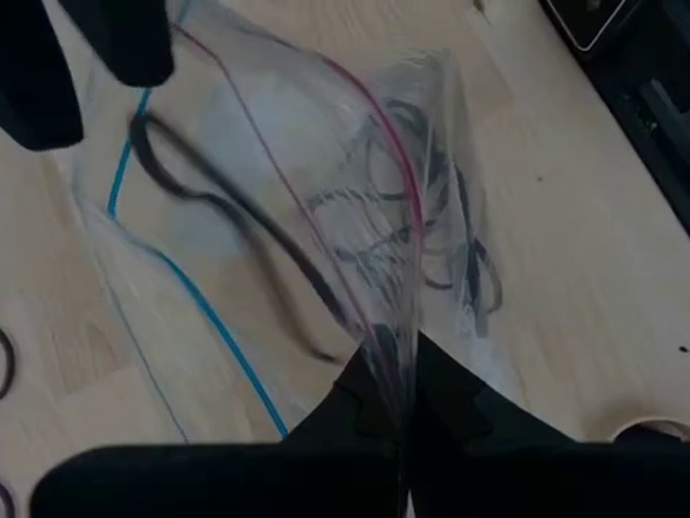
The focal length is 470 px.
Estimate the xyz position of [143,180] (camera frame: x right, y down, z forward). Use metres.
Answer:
(-0.101, -0.039, 0.235)

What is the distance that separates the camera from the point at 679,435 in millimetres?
169

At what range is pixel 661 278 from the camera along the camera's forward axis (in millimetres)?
187

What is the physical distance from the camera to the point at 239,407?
212 millimetres

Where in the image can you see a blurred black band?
[243, 228]

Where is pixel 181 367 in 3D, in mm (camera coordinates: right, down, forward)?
(-76, 51, 219)

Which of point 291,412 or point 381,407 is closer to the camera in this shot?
point 381,407

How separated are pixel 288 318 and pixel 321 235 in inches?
1.61

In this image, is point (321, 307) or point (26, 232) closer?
point (321, 307)

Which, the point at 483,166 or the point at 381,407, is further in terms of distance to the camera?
the point at 483,166

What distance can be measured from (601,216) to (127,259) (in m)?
0.220

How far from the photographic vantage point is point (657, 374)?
0.183 meters

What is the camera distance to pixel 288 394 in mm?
209

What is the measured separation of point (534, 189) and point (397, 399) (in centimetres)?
15.9

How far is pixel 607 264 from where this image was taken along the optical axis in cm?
19.2

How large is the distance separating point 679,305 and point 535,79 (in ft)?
0.374

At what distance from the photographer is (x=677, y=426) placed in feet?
0.554

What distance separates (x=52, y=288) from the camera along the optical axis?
23.6 centimetres
